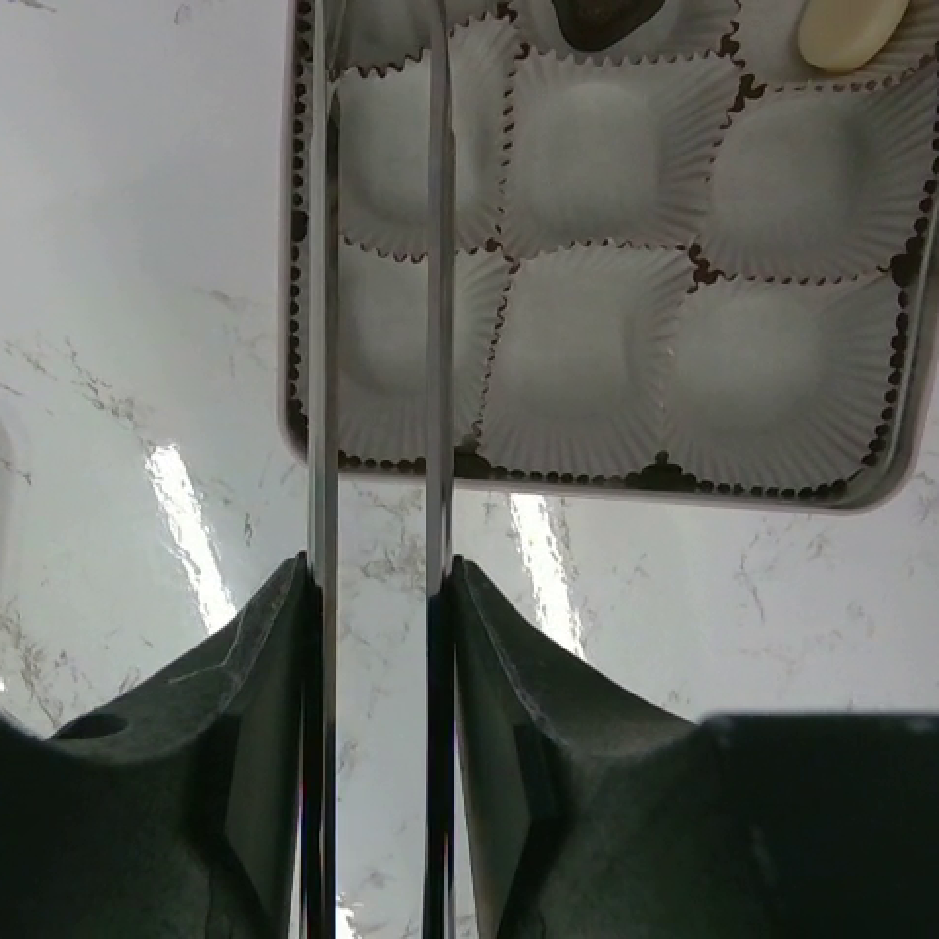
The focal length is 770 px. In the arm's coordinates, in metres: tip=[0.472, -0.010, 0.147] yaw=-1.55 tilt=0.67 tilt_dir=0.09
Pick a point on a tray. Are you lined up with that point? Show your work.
Tray: at (804, 411)
Spot straight below the gripper: (396, 488)
Error right in the picture ~ 0.135 m
Error up in the picture ~ 0.018 m
Picture right, in the arm's axes = (cos(yaw), sin(yaw)) = (cos(-1.55), sin(-1.55)) = (0.021, -1.000)
Picture up, in the arm's axes = (-sin(yaw), cos(yaw)) = (1.000, 0.021)
Move = error right * picture right + error up * picture up = 0.135 * (0.021, -1.000) + 0.018 * (1.000, 0.021) = (0.021, -0.135) m
New position = tip + move = (0.472, -0.010) + (0.021, -0.135) = (0.493, -0.145) m
Length of the move = sqrt(0.021**2 + (-0.135)**2) = 0.137 m
Lined up (within 0.02 m)? 0.137 >= 0.02, so no
